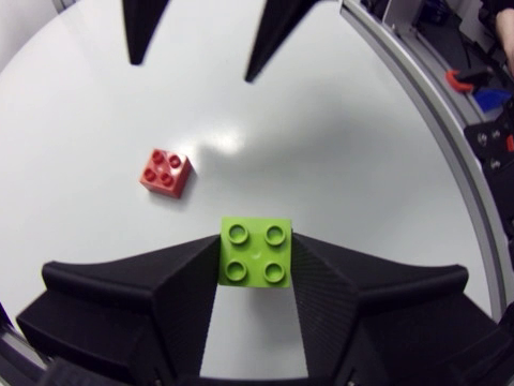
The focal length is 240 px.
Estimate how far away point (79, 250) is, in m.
0.169
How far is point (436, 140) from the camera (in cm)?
21.1
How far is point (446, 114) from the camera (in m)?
0.186
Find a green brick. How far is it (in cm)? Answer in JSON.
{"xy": [256, 250], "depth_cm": 10.8}
